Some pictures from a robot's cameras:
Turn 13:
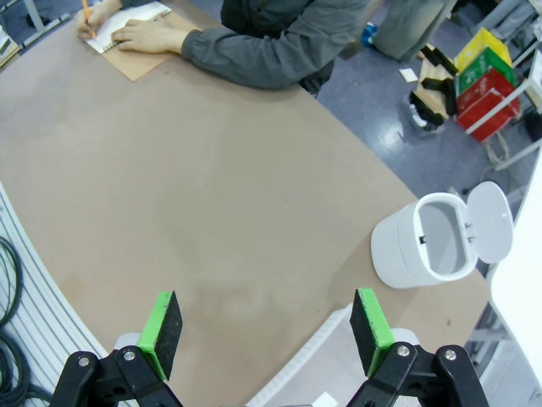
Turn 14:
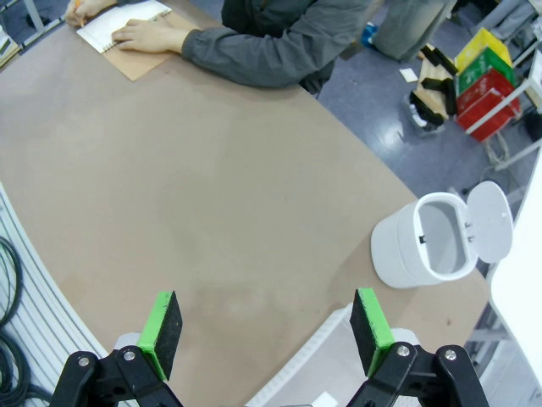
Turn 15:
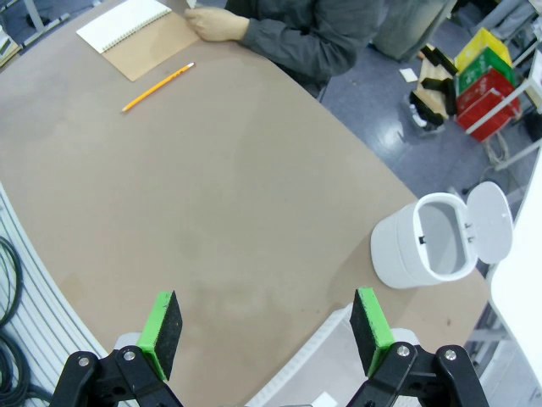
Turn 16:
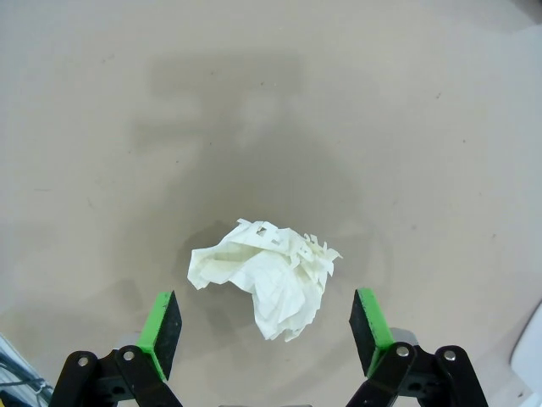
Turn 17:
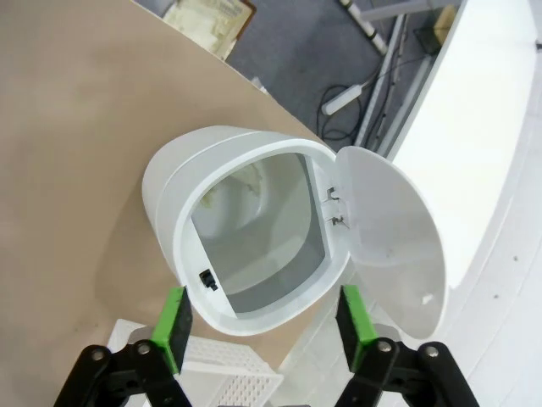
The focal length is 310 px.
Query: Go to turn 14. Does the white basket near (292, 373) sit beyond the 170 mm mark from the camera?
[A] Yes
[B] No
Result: [A]
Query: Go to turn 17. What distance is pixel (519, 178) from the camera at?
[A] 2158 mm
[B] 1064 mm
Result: [B]
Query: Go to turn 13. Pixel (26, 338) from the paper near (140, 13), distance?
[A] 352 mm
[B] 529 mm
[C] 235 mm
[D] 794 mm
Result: [D]
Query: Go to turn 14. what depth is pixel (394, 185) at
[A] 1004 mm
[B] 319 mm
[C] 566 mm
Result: [C]
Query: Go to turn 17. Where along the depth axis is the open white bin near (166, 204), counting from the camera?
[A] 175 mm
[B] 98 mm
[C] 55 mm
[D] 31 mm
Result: [A]
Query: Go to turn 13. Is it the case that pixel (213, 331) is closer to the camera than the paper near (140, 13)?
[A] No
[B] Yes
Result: [B]
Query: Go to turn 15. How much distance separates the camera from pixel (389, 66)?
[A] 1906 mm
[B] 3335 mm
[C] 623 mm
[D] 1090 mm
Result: [A]
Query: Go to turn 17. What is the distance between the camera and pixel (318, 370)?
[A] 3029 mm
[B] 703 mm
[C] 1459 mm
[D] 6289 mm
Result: [C]
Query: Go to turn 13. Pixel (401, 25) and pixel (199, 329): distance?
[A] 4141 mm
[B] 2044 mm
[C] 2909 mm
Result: [B]
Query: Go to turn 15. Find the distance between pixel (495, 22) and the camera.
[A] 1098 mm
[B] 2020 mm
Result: [B]
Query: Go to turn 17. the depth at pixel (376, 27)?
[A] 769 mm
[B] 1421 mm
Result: [B]
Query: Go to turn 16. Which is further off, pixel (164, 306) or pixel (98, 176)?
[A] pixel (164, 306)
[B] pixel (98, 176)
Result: [B]
